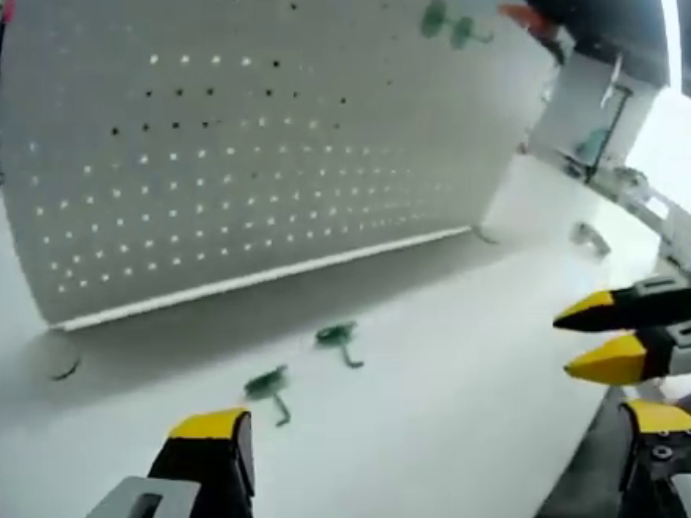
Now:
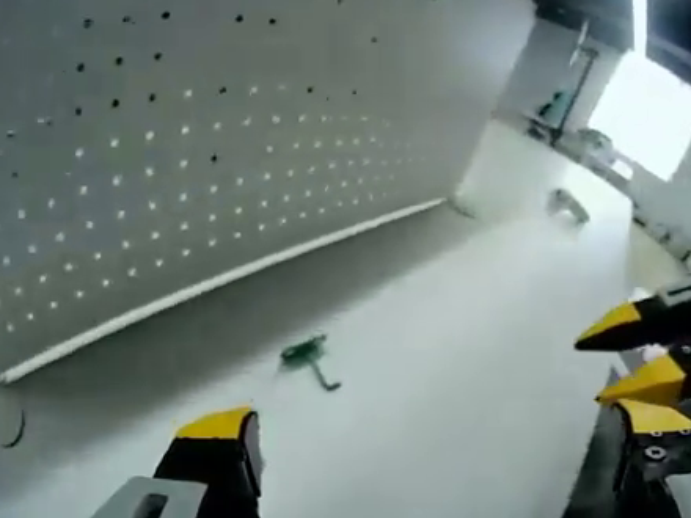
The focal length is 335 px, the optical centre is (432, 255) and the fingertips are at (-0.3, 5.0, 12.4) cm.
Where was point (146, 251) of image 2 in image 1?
[191, 246]
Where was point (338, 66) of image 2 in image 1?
[366, 107]
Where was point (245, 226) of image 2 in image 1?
[276, 236]
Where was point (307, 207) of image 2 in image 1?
[332, 225]
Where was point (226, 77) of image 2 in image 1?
[268, 111]
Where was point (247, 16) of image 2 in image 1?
[288, 64]
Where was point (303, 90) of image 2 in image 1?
[332, 126]
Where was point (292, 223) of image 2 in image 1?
[319, 238]
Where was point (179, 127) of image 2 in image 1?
[225, 149]
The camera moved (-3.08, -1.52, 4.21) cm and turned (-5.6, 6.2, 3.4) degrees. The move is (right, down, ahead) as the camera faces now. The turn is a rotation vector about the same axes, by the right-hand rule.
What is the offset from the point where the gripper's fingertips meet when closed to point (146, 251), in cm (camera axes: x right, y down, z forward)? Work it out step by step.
Match in image 1: (191, 246)
Lens distortion: too large to triangulate
Depth by eye ≈ 18.3 cm
Right of the camera ≈ -21.5 cm
Down from the camera ≈ -0.2 cm
From the fingertips = (right, down, depth) - fingertips = (-21.5, -0.2, 18.3) - (-0.3, 5.0, 12.4) = (-21.2, -5.2, 5.9) cm
Would the fingertips close on that exact spot? no
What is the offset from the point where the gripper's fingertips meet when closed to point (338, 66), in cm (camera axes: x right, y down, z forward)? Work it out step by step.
Match in image 1: (366, 107)
Lens distortion: too large to triangulate
Depth by eye ≈ 23.7 cm
Right of the camera ≈ -7.7 cm
Down from the camera ≈ -15.6 cm
From the fingertips = (right, down, depth) - fingertips = (-7.7, -15.6, 23.7) - (-0.3, 5.0, 12.4) = (-7.4, -20.6, 11.3) cm
Would the fingertips close on that exact spot? no
